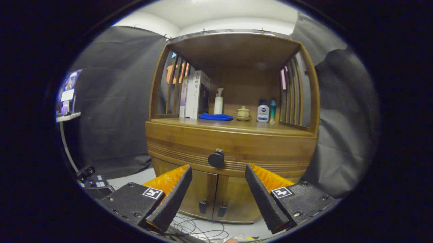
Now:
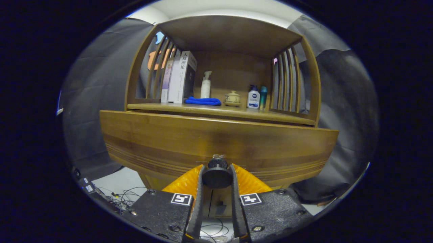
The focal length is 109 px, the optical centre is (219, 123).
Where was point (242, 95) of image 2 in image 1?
[252, 109]
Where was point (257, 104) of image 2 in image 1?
[266, 117]
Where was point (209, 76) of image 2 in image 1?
[221, 93]
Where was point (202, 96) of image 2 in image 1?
[215, 111]
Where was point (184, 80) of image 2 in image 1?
[198, 98]
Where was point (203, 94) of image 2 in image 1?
[216, 110]
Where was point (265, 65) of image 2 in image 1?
[273, 78]
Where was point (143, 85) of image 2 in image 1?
[163, 98]
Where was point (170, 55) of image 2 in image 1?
[185, 73]
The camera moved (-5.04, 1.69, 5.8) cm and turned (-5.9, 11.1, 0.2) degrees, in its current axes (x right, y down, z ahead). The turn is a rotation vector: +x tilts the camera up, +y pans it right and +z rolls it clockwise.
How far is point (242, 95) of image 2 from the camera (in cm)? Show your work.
In image 1: (252, 109)
Lens distortion: too large to triangulate
Depth ≈ 56.4 cm
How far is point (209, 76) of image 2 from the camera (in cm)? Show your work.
In image 1: (221, 93)
Lens distortion: too large to triangulate
Depth ≈ 53.8 cm
